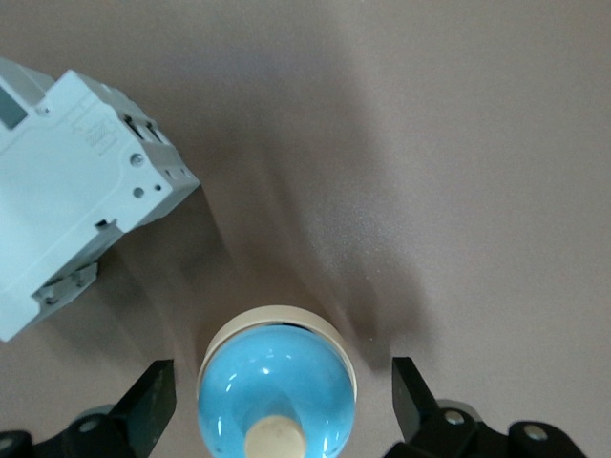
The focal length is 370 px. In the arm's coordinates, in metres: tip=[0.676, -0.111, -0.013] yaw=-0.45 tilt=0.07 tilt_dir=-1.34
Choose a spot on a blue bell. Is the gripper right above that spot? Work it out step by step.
Blue bell: at (277, 391)
Where the gripper would land: (283, 364)
Error right in the picture ≈ -0.002 m
Error up in the picture ≈ 0.013 m, after correcting for the viewing angle (in raw pixels, the point is below the landing spot)
Picture right, in the arm's axes = (cos(yaw), sin(yaw)) = (cos(-0.45), sin(-0.45)) = (0.900, -0.435)
Picture up, in the arm's axes = (-sin(yaw), cos(yaw)) = (0.435, 0.900)
Move = error right × picture right + error up × picture up = -0.002 × (0.900, -0.435) + 0.013 × (0.435, 0.900) = (0.004, 0.013) m
New position = tip + move = (0.676, -0.111) + (0.004, 0.013) = (0.680, -0.098) m
Length of the move = √(0.004² + 0.013²) = 0.014 m
Lined up (within 0.02 m)? 0.014 < 0.02, so yes
